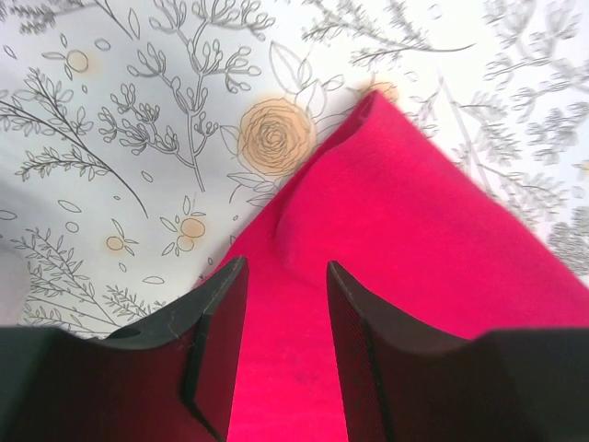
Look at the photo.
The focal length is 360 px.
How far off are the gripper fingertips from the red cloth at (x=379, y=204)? Around 7.6 cm
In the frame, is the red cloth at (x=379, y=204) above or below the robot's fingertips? Above
